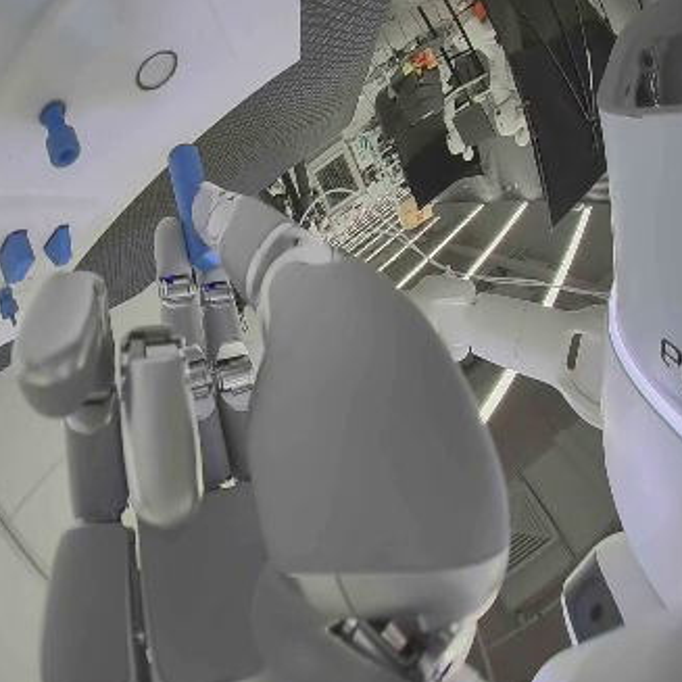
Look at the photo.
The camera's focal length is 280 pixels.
the spot at pixel (516, 334) range from camera ... 38.7 centimetres
the spot at pixel (94, 69) z-depth ... 5.7 centimetres
the spot at pixel (318, 38) vs the spot at pixel (326, 9) nearer ... the spot at pixel (326, 9)
lens-to-spot at pixel (192, 111) distance ... 13.6 centimetres
